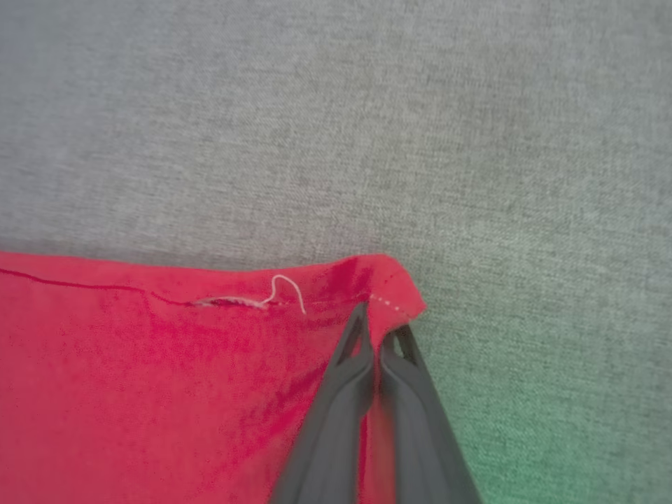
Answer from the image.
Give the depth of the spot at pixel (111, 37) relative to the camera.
15.0 centimetres or so.
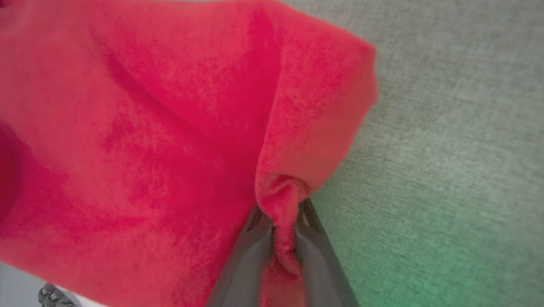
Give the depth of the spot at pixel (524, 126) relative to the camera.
6.6 centimetres or so.
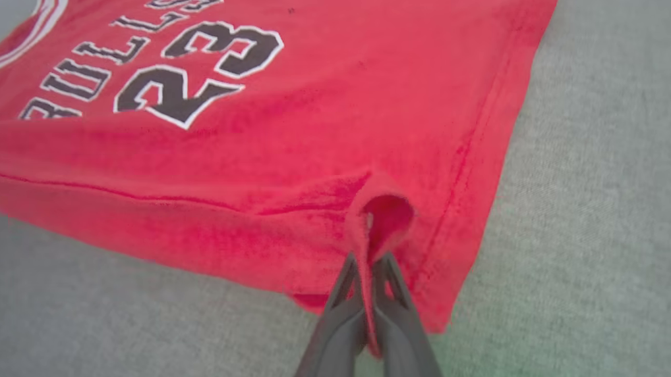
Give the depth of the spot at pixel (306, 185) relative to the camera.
14.1 centimetres or so.
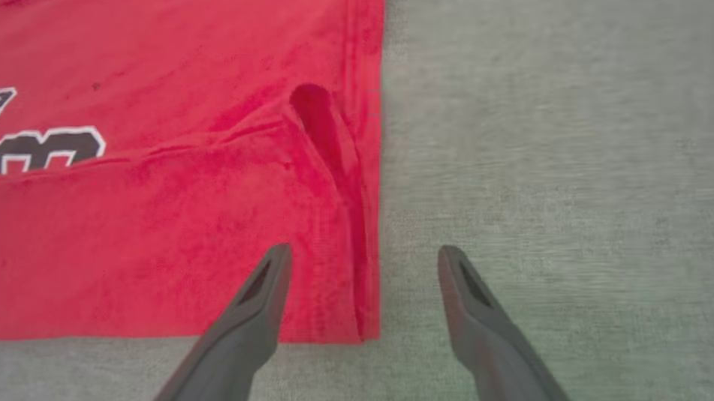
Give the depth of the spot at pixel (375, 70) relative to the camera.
16.3 centimetres or so.
